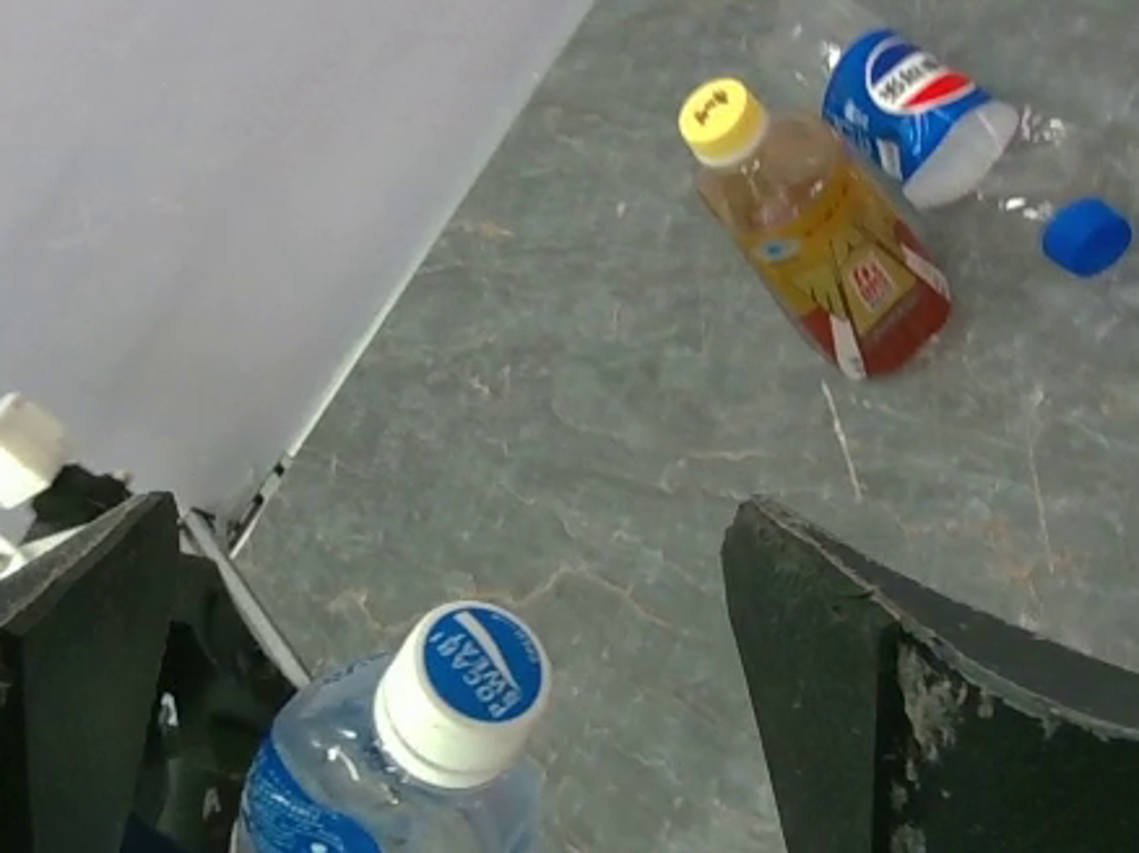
Prompt: From this camera angle, which side of the yellow cap at [724, 120] should you avoid searching to find the Pepsi bottle at [916, 120]: right or left?
1. right 2. left
Response: 2. left

Prompt: Which would a vertical shutter slit moving right-to-left across the frame expose last, the yellow cap at [724, 120] or the Pepsi bottle at [916, 120]?
1. the yellow cap 2. the Pepsi bottle
Response: 1. the yellow cap

